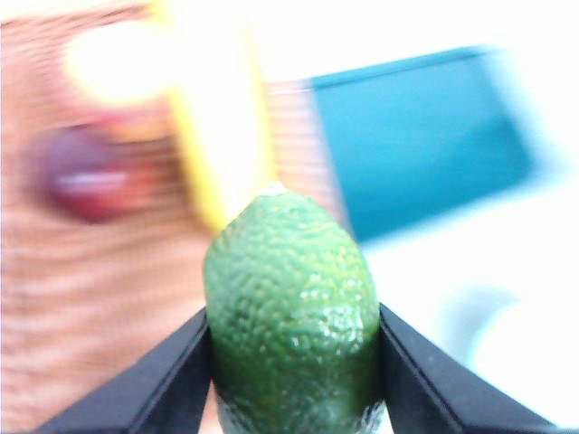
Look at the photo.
Let me know the depth of the spot at (267, 24). 33.5 cm.
Distance from camera to the spot at (12, 38): does it exceed 10 cm? Write 1 for yes and 0 for no. 1
Is the gap between the camera and the spot at (71, 408) smaller than 20 cm? Write 1 for yes and 0 for no. 1
